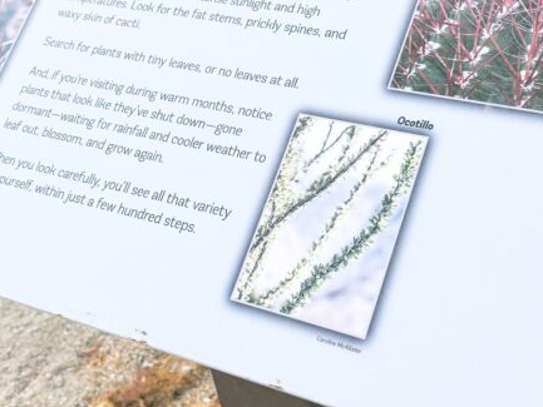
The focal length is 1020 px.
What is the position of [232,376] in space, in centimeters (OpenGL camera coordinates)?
(-5, -22, -135)

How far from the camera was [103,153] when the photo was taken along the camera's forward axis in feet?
4.65

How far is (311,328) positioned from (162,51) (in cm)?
48

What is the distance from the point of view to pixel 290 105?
1.29 metres

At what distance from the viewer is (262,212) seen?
1257 mm

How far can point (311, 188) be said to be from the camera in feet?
4.03

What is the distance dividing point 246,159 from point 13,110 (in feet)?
1.44

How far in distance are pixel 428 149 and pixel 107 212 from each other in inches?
17.9

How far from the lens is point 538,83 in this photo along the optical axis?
1139 millimetres

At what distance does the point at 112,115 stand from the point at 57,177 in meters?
0.12

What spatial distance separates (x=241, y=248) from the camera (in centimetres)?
126

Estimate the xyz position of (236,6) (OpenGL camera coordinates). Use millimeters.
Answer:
(-49, 273, -1396)

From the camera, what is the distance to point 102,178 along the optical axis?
1404 millimetres

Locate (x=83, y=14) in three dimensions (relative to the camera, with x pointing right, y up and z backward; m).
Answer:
(-0.29, 0.29, -1.55)

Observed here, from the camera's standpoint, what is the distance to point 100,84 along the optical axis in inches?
58.1

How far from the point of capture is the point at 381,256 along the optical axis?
1159 millimetres
